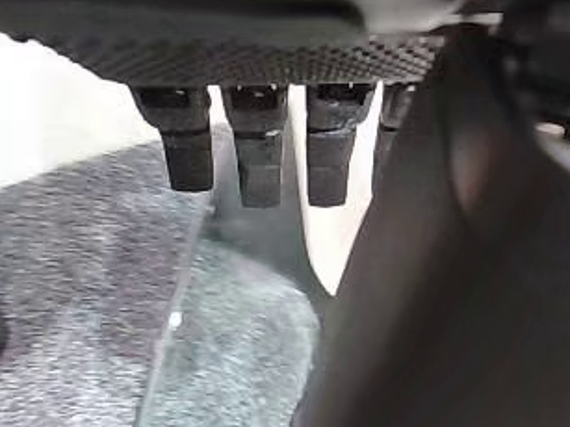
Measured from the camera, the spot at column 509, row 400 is 0.076 m away.
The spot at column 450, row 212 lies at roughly 0.070 m from the camera.
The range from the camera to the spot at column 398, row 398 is 0.085 m.
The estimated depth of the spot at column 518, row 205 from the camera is 0.064 m.
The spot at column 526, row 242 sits 0.064 m from the camera.
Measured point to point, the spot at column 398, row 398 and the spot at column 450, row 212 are 0.033 m apart.
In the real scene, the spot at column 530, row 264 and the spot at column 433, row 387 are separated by 0.026 m, point to point.
